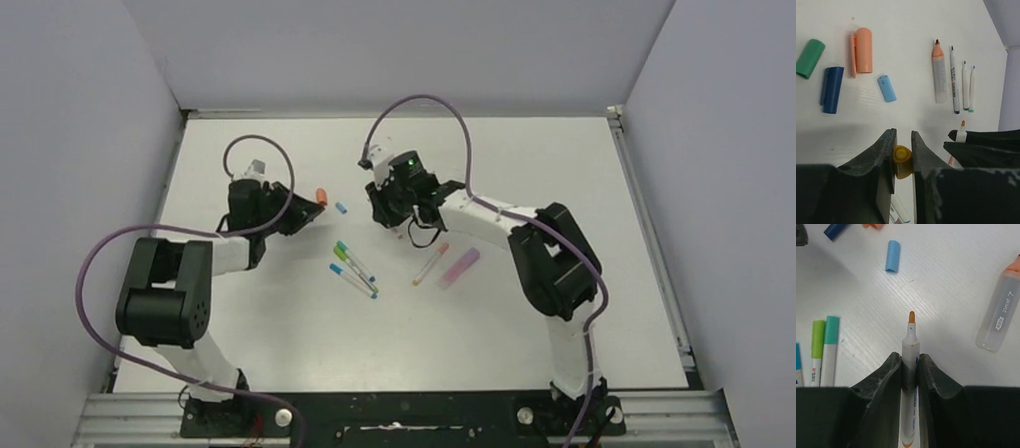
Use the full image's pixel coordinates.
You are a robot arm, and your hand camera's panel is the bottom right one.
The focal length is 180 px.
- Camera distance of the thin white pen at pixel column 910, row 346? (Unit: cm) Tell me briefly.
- The thin white pen at pixel column 910, row 346 is at a depth of 12.2 cm.
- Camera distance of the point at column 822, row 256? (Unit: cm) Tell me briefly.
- The point at column 822, row 256 is at a depth of 20.4 cm.
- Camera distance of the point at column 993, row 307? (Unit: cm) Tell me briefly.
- The point at column 993, row 307 is at a depth of 17.9 cm.
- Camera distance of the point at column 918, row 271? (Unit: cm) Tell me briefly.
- The point at column 918, row 271 is at a depth of 19.3 cm.
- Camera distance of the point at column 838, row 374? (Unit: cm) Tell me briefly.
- The point at column 838, row 374 is at a depth of 20.5 cm.
